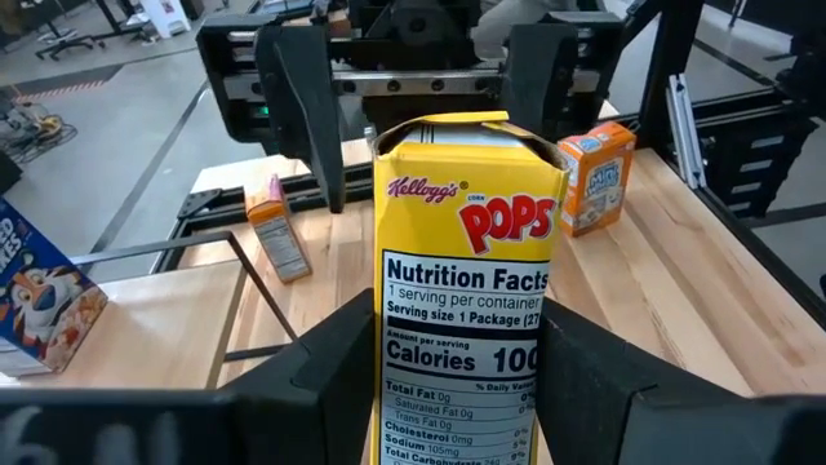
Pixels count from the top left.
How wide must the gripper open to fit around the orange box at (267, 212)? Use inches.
About 1.6 in.

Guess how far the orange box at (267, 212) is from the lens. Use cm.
I'd estimate 47.5 cm.

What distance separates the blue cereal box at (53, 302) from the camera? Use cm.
Maybe 31.4 cm.

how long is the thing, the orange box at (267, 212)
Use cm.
That's around 13.0 cm.

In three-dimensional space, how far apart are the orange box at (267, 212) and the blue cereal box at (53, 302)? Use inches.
Roughly 8.2 in.

